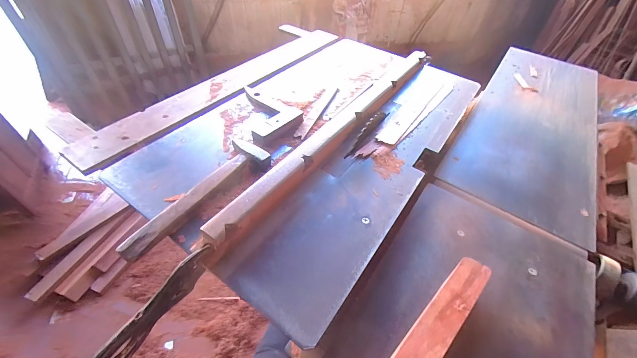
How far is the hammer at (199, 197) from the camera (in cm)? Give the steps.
Opposite edges: (116, 252), (263, 149)
Real size across the view ≈ 32.0 cm
Size in pixels = sqrt((263 - 116)^2 + (252 - 149)^2) = 179 px
Focal length ≈ 290 px
Distance from the camera = focal length * real size / size in pixels = 290 * 32.0 / 179 = 51.8 cm
